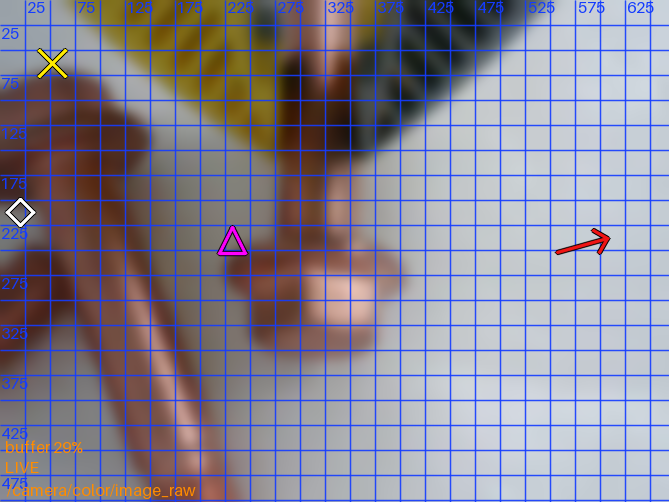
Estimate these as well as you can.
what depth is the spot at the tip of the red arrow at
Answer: ~139 millimeters.
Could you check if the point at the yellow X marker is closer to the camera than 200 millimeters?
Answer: Yep.
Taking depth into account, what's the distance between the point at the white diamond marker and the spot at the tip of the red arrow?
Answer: ~184 millimeters.
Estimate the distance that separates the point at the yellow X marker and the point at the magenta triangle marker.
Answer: ~81 millimeters.
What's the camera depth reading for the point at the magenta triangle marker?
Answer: ~152 millimeters.
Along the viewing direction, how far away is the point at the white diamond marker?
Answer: ~155 millimeters.
